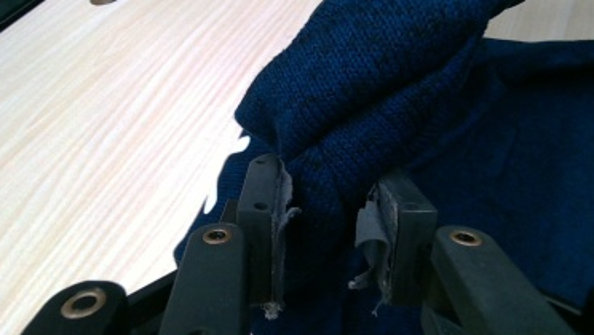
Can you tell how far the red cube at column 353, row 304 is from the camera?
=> This image doesn't seem to have a red cube in it.
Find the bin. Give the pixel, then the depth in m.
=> This photo doesn't show any bin.
From where this photo was taken, how far away is the surface at column 521, row 203?
=> approx. 0.159 meters
Find the dark blue knit garment and give the pixel.
=> column 382, row 77
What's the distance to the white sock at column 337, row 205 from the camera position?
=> This photo doesn't show any white sock.
what depth is the surface at column 277, row 130 at
=> approx. 0.109 meters
